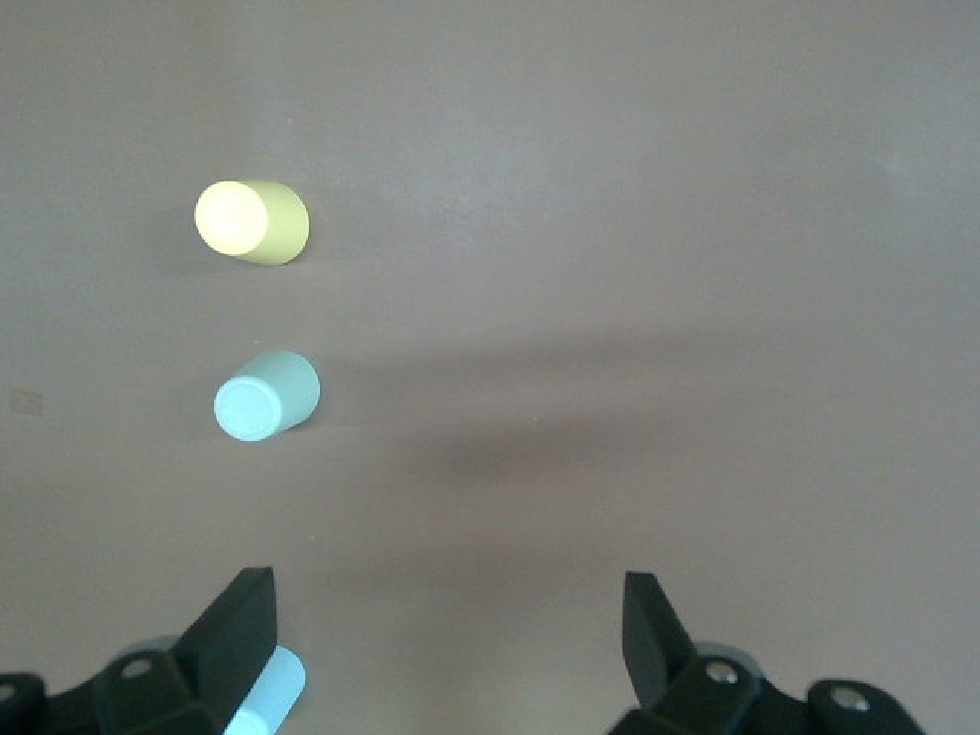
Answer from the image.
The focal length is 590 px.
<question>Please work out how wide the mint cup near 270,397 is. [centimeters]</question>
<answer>About 6.6 centimeters</answer>
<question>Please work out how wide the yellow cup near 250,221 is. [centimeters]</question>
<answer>About 6.2 centimeters</answer>
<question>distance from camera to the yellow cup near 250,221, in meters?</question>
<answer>About 0.460 meters</answer>
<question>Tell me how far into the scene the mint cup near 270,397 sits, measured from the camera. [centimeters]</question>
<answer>About 48.3 centimeters</answer>
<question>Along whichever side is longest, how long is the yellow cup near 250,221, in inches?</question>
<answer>About 3.8 inches</answer>
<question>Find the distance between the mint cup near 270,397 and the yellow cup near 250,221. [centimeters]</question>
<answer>About 14.1 centimeters</answer>
